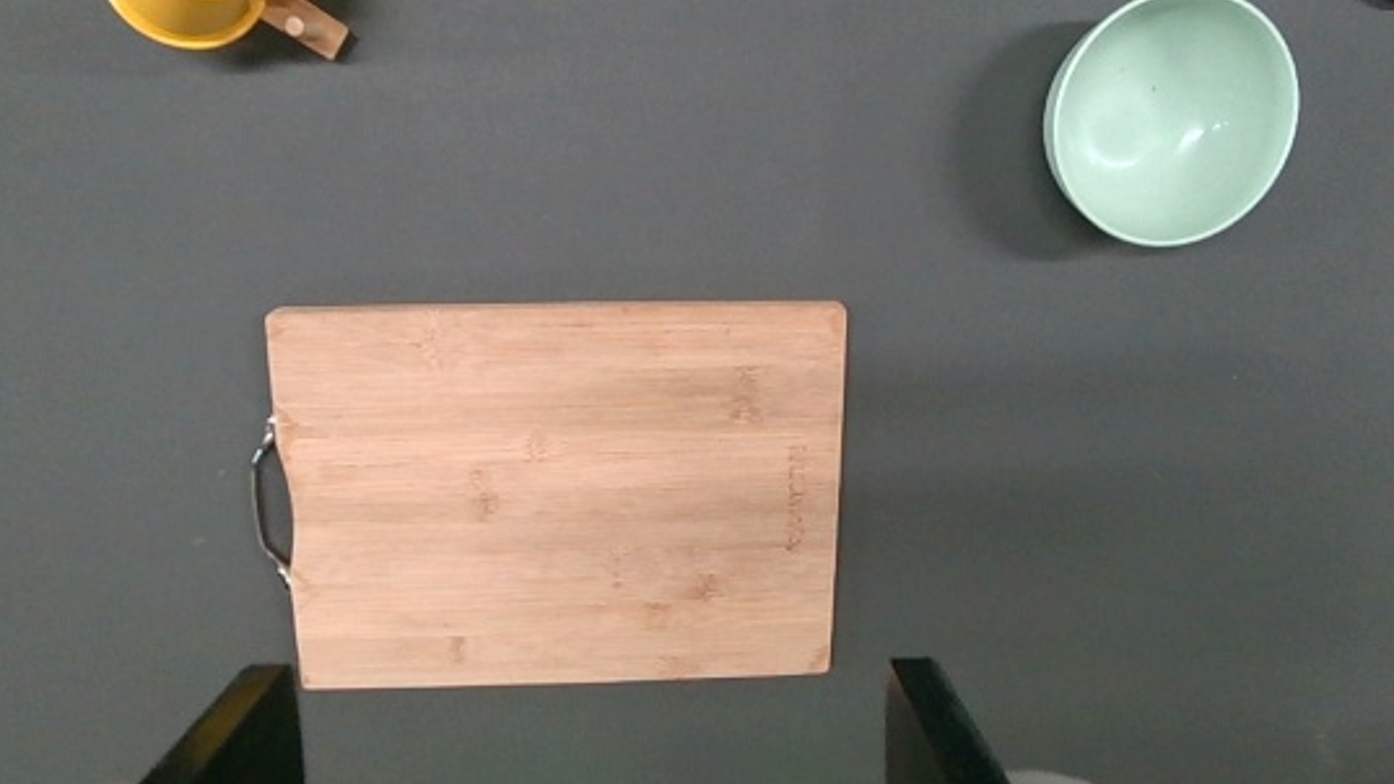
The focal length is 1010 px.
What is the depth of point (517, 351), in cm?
58.2
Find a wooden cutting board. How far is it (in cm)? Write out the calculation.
Pixel: (543, 491)
Opposite edges: (291, 498), (836, 491)
Size in pixels = √((836 − 291)² + (498 − 491)²) = 545 px
Actual size ≈ 32.5 cm
Distance from the camera = focal length × actual size ÷ size in pixels = 1010 × 32.5 ÷ 545 = 60.2 cm
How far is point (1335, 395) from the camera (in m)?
0.63
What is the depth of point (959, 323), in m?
0.60
